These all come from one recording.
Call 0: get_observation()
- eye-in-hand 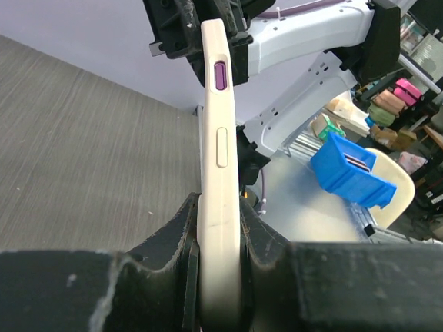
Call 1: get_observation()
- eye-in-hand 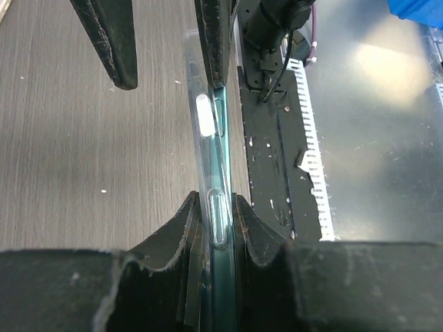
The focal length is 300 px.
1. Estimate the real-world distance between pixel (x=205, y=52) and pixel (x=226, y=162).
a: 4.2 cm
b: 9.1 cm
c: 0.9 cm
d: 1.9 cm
a
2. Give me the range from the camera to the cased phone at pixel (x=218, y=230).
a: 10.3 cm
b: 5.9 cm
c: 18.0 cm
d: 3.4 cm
a
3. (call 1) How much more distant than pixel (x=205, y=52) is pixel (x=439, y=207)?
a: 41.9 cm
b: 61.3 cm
a
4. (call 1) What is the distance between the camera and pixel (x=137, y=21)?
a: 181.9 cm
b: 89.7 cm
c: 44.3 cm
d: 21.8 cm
c
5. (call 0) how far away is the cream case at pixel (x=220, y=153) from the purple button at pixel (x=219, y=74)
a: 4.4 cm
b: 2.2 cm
a
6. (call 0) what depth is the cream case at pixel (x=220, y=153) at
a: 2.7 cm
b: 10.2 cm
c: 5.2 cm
b
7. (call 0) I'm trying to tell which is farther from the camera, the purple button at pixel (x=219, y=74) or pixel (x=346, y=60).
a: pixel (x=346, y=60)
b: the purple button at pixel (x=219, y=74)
a
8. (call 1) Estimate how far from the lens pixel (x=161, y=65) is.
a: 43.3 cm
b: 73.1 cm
a
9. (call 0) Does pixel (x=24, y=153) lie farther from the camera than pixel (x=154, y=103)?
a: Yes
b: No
b
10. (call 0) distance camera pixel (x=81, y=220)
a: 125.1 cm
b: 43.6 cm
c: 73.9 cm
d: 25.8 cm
b
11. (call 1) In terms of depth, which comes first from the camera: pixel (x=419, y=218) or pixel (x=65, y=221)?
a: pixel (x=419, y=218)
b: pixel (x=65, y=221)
b
